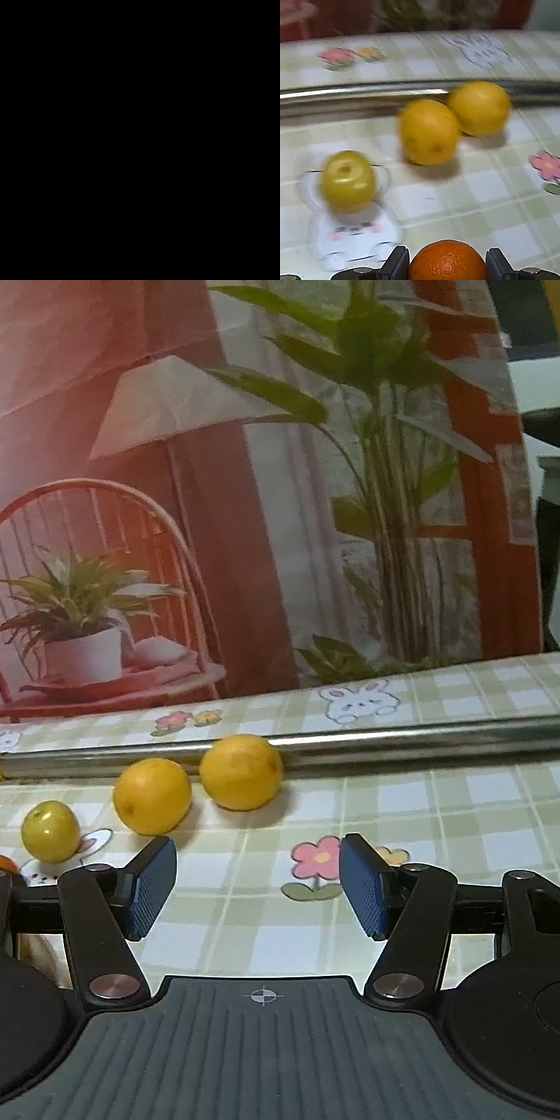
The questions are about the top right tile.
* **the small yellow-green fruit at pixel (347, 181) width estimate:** 4.4 centimeters
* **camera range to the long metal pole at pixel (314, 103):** 30.5 centimeters
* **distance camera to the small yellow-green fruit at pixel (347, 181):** 23.7 centimeters
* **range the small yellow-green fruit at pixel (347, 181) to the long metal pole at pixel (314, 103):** 11.4 centimeters
